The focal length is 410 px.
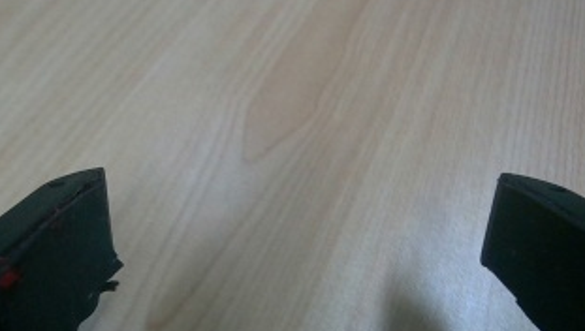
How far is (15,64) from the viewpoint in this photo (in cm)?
15.7

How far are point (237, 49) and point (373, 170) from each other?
7.5 cm

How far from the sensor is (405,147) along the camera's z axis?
144 millimetres

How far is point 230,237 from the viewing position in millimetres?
121

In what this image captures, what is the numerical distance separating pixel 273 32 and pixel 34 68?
0.10 m

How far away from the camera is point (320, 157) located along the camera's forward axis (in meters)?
0.14

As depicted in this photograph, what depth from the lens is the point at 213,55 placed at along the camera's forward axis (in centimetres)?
16.5

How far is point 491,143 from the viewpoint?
0.15 meters

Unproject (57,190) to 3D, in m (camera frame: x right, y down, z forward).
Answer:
(-0.043, 0.005, 0.071)

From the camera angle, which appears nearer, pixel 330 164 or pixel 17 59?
pixel 330 164

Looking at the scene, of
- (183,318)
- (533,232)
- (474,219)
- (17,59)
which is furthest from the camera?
(17,59)

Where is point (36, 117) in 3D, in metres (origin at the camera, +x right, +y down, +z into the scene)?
(-0.094, -0.018, 0.143)

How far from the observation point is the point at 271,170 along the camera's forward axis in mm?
136

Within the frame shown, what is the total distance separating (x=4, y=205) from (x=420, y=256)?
130 millimetres

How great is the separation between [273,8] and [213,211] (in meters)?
0.10

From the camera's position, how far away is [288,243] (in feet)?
0.40

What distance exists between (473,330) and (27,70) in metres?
0.18

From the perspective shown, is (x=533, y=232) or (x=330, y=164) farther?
(x=330, y=164)

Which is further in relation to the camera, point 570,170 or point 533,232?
point 570,170

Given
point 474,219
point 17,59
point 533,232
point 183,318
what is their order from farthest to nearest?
point 17,59
point 474,219
point 183,318
point 533,232

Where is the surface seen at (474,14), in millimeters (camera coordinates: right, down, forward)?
(80, -67, 187)

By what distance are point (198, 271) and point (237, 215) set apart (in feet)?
0.07

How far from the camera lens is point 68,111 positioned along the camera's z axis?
0.14 m
